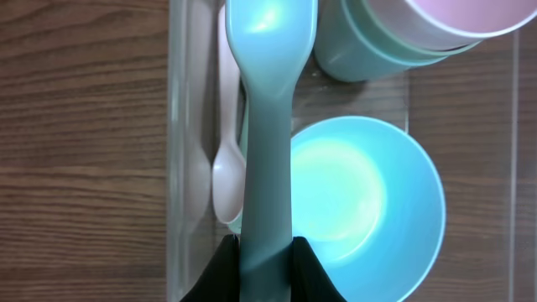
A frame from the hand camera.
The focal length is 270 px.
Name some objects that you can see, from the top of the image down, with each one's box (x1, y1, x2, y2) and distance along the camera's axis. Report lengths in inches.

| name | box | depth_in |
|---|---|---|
| pink cup | [366, 0, 537, 50] | 4.0 |
| teal cup | [314, 0, 450, 82] | 6.0 |
| clear plastic container | [167, 0, 537, 302] | 9.5 |
| white plastic spoon | [212, 7, 246, 224] | 7.7 |
| blue bowl | [291, 117, 446, 302] | 8.0 |

